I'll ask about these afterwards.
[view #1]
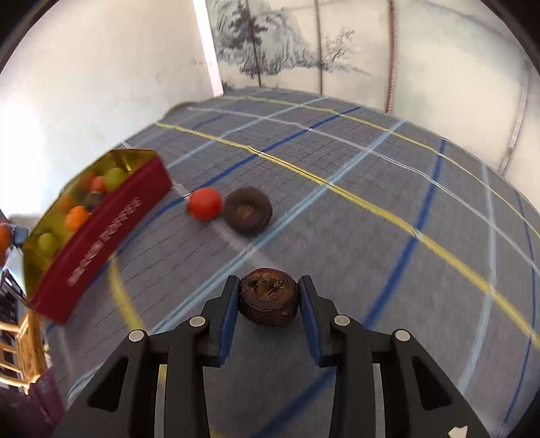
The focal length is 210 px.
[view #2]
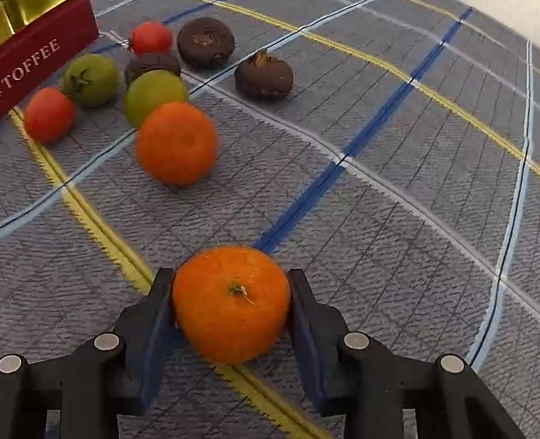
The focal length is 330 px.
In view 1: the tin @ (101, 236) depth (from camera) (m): 0.159
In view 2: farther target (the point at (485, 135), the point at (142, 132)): point at (485, 135)
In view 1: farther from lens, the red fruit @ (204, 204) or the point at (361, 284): red fruit @ (204, 204)
